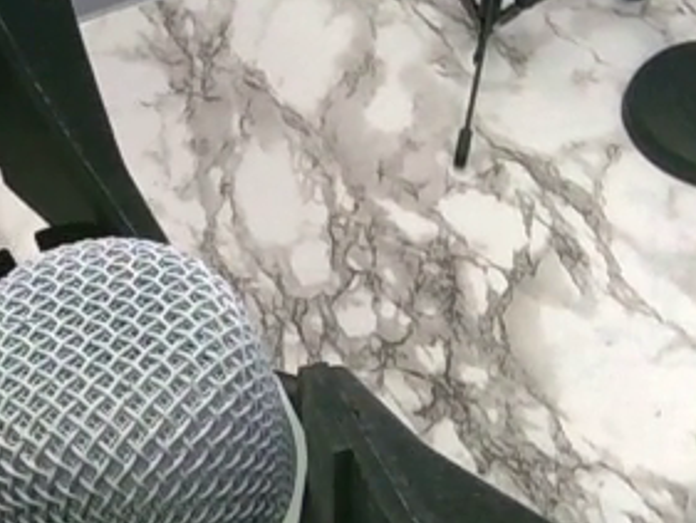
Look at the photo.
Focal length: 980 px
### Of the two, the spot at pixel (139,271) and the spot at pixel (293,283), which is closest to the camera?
The spot at pixel (139,271).

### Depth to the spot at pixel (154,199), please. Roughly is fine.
About 59 centimetres.

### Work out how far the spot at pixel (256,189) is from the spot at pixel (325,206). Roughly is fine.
About 4 centimetres.

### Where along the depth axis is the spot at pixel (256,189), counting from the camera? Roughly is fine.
About 59 centimetres.

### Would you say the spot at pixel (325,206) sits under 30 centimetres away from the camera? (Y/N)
N.

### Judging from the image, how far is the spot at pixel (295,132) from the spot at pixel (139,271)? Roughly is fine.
About 51 centimetres.

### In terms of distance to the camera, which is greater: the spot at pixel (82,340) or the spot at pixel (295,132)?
The spot at pixel (295,132).

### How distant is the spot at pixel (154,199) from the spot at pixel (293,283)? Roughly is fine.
About 10 centimetres.

